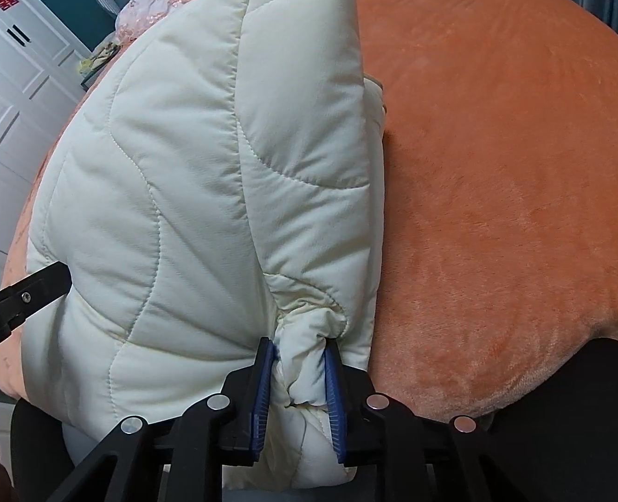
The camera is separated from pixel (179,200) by 10.1 centimeters.
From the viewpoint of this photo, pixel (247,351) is 11.6 centimeters away.
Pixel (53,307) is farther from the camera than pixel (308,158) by 2.0 centimeters.
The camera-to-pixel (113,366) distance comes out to 10.8 centimeters.
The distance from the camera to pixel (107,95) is 11.0 centimeters.
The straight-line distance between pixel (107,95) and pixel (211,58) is 6.9 centimeters.
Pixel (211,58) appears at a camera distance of 9.4 centimeters.
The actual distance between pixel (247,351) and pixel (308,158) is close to 8.2 centimeters.
